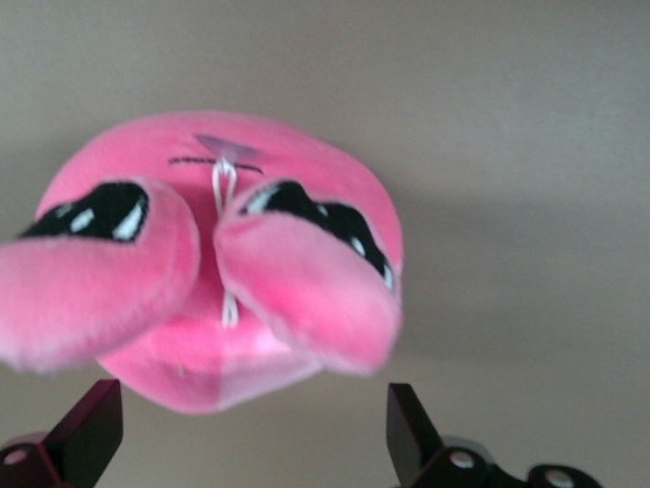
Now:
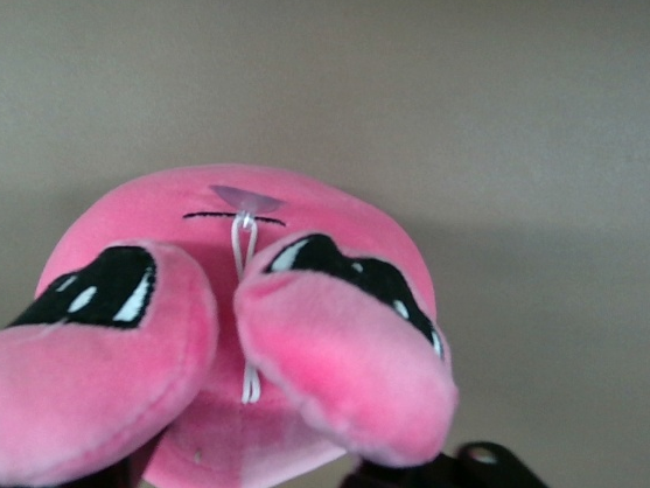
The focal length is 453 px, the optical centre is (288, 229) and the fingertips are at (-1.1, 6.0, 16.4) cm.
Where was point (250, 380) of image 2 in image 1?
[229, 308]
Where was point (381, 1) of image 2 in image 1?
out of view
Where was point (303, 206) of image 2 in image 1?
[280, 155]
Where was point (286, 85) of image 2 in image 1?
[272, 33]
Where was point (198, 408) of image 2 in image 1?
[183, 331]
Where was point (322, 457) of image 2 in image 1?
[292, 375]
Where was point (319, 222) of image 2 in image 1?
[293, 170]
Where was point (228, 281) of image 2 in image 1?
[208, 219]
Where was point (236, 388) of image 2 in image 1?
[216, 314]
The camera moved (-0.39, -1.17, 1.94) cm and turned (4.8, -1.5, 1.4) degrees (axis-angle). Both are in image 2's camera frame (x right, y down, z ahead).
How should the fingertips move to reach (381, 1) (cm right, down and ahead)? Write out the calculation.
Same point in image 1: out of view, so can't triangulate
Depth ≈ 26.3 cm
Right of the camera = (x - centre x) · depth / focal length = (381 - 288) · 26.3 / 453 = 5.4 cm
Down from the camera = (y - centre y) · depth / focal length = (1 - 229) · 26.3 / 453 = -13.2 cm
Offset = (right, down, depth) - fingertips = (5.4, -13.2, 26.3) - (-1.1, 6.0, 16.4) = (6.5, -19.2, 9.9) cm
Is that point where the fingertips would close? no
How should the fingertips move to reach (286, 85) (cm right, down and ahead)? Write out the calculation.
Same point in image 1: (272, 33)
Lens distortion: small
With the camera's turn undone = (272, 33) rotated by (-4.8, 1.5, -1.4) degrees = (280, 77)
Parallax in y = 77 - 85 = -8 px, too small to triangulate
Depth ≈ 26.8 cm
Right of the camera = (x - centre x) · depth / focal length = (286 - 288) · 26.8 / 453 = -0.1 cm
Down from the camera = (y - centre y) · depth / focal length = (85 - 229) · 26.8 / 453 = -8.5 cm
Offset = (right, down, depth) - fingertips = (-0.1, -8.5, 26.8) - (-1.1, 6.0, 16.4) = (1.0, -14.5, 10.4) cm
Is that point where the fingertips would close? no
